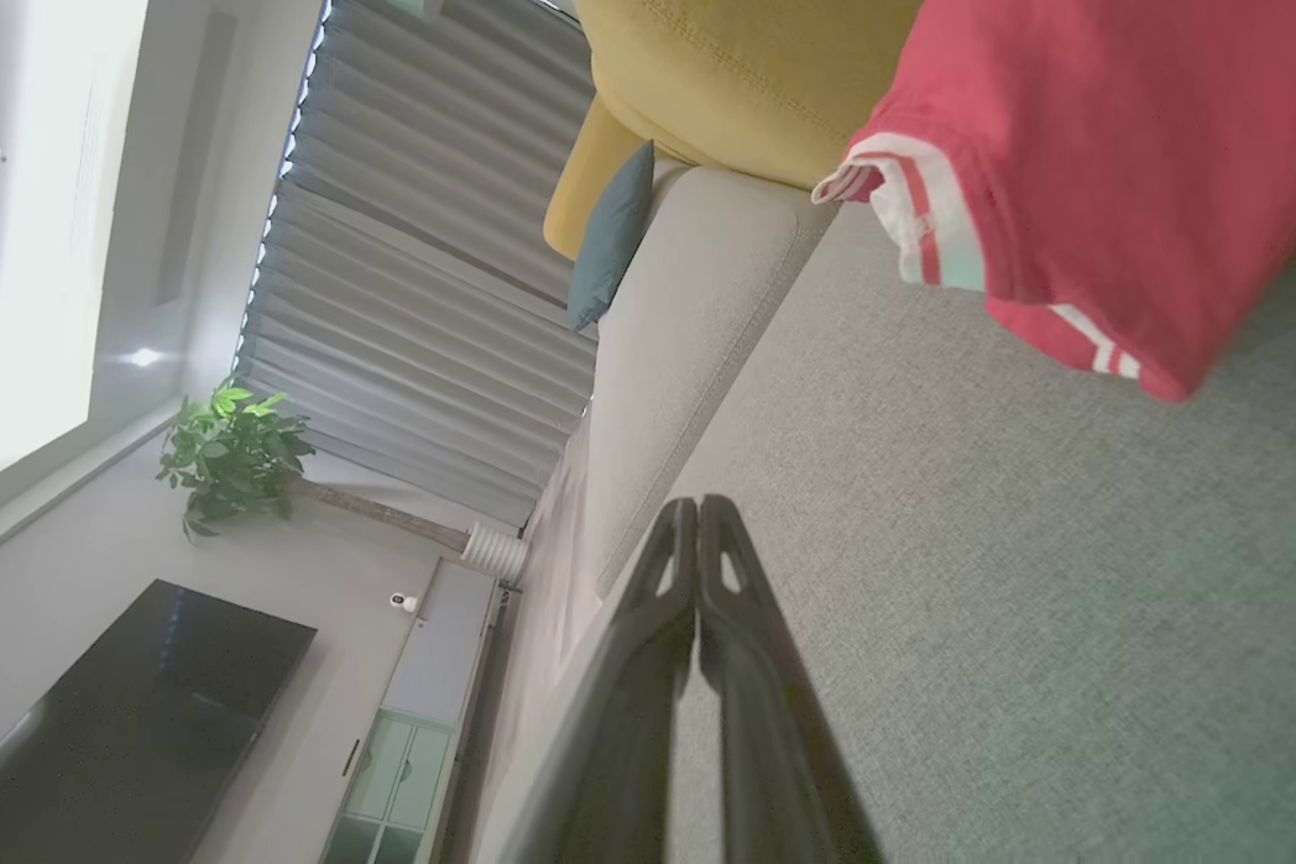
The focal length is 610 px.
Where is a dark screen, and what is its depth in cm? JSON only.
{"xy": [136, 703], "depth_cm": 220.7}
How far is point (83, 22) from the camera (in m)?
2.000
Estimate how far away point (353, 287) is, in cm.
362.8
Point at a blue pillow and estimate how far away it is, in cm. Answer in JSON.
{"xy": [613, 239], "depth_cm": 166.9}
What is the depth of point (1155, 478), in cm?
14.9
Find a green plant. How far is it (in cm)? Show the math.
Location: (231, 449)
Edge pixels: (177, 488), (304, 421)
Apparent span = sqrt((304 - 177)^2 + (488 - 421)^2) = 144 px
Actual span: about 72.1 cm
Distance from the camera = focal length * actual span / apparent span = 610 * 72.1 / 144 = 305.4 cm
